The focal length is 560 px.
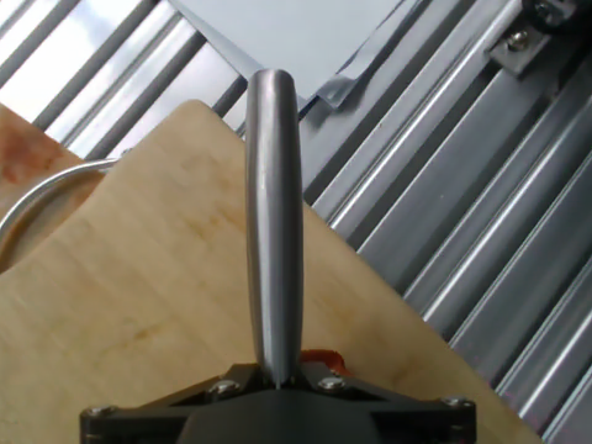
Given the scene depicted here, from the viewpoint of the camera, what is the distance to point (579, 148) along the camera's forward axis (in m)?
0.355

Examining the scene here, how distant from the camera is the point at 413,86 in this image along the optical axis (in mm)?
357

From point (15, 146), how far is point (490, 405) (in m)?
0.322

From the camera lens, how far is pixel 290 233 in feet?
0.506

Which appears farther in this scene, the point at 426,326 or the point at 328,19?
the point at 328,19

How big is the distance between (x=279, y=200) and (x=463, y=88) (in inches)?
9.66

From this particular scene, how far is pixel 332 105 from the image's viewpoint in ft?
1.143

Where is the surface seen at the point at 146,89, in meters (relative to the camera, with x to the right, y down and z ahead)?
(-0.095, -0.084, 0.351)

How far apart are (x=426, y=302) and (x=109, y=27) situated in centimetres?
26.3

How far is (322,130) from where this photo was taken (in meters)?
0.352

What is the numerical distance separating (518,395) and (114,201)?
26.5 cm

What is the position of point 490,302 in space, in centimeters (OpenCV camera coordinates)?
(11.8, 4.9, 34.3)

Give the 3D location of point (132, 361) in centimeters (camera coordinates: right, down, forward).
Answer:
(-9.2, 7.9, 31.5)

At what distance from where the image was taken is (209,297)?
0.321 m

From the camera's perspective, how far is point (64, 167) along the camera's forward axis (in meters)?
0.341

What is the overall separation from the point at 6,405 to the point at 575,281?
0.340 meters

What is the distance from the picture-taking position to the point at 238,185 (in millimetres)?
329

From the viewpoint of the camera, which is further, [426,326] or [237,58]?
[237,58]

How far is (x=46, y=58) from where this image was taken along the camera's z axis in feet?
1.148

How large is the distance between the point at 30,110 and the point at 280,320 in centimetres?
27.1

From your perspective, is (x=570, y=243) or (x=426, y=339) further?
(x=570, y=243)
